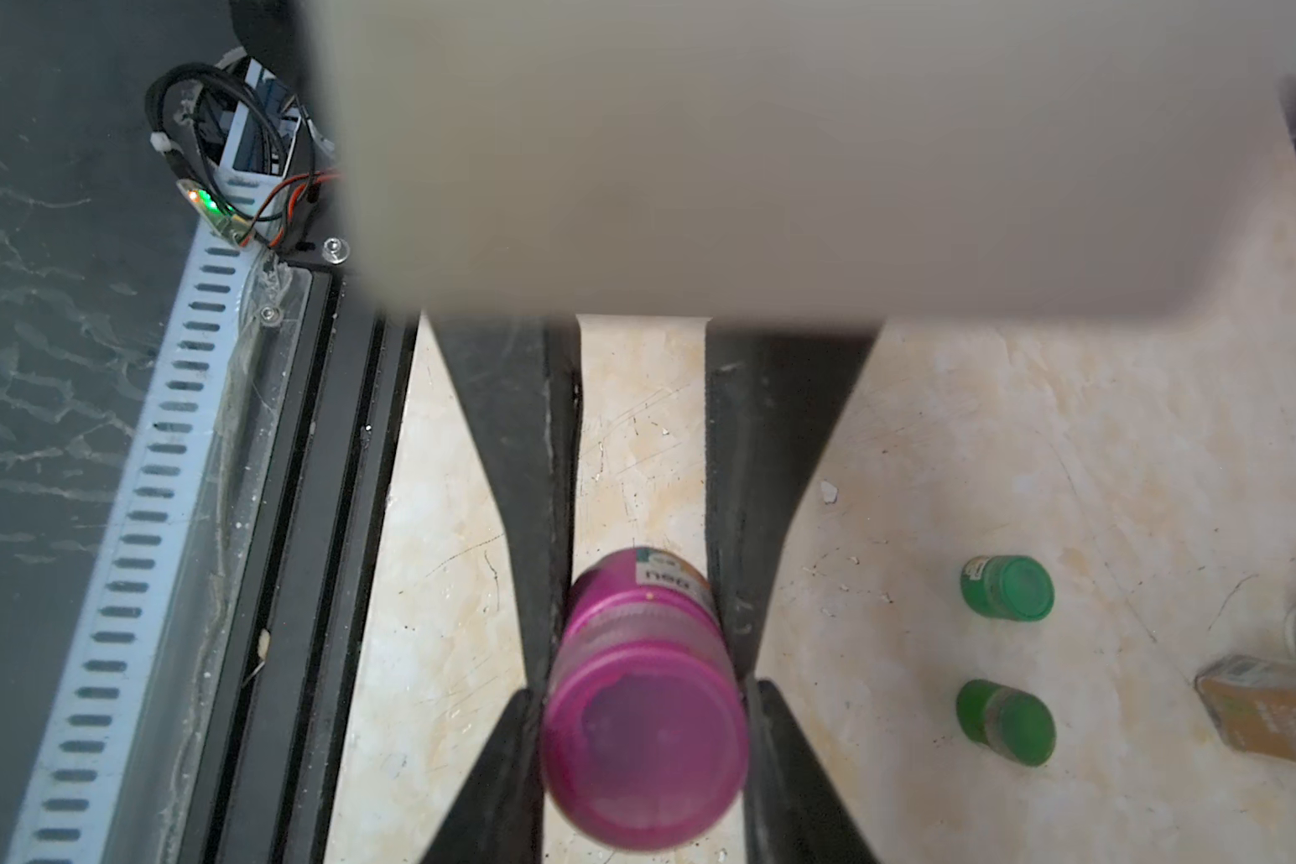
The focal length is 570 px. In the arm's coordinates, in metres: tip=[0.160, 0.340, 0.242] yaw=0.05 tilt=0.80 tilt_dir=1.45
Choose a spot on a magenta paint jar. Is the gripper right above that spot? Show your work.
Magenta paint jar: at (642, 745)
Going straight down, the gripper lands at: (639, 718)
Offset right in the picture ~ -0.001 m
Offset up in the picture ~ -0.003 m
Picture right, in the arm's axes = (cos(yaw), sin(yaw)) = (cos(0.05), sin(0.05)) = (0.999, 0.050)
Picture up, in the arm's axes = (-sin(yaw), cos(yaw)) = (-0.050, 0.999)
Move = offset right * picture right + offset up * picture up = -0.001 * (0.999, 0.050) + (-0.003) * (-0.050, 0.999) = (-0.001, -0.003) m
Target = tip + move = (0.160, 0.340) + (-0.001, -0.003) = (0.159, 0.337) m
Length of the move = sqrt((-0.001)**2 + (-0.003)**2) = 0.003 m
Lined up (within 0.02 m)? 0.003 < 0.02, so yes
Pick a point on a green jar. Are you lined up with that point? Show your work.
Green jar: at (1005, 585)
Going straight down, the gripper lands at: (639, 718)
Offset right in the picture ~ 0.240 m
Offset up in the picture ~ 0.026 m
Picture right, in the arm's axes = (cos(yaw), sin(yaw)) = (cos(0.05), sin(0.05)) = (0.999, 0.050)
Picture up, in the arm's axes = (-sin(yaw), cos(yaw)) = (-0.050, 0.999)
Move = offset right * picture right + offset up * picture up = 0.240 * (0.999, 0.050) + 0.026 * (-0.050, 0.999) = (0.238, 0.038) m
Target = tip + move = (0.160, 0.340) + (0.238, 0.038) = (0.398, 0.378) m
Length of the move = sqrt(0.238**2 + 0.038**2) = 0.241 m
Lined up (within 0.02 m)? 0.241 >= 0.02, so no
